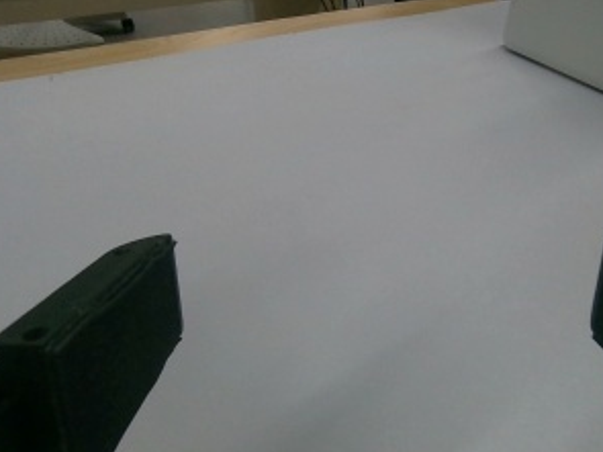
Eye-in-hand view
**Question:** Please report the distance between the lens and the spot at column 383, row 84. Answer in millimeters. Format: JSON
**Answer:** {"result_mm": 352}

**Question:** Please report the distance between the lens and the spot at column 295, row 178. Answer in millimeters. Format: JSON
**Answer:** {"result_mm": 256}

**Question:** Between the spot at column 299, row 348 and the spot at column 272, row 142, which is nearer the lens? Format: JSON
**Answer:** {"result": "spot at column 299, row 348"}

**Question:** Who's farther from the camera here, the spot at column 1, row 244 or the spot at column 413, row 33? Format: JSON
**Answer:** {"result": "spot at column 413, row 33"}

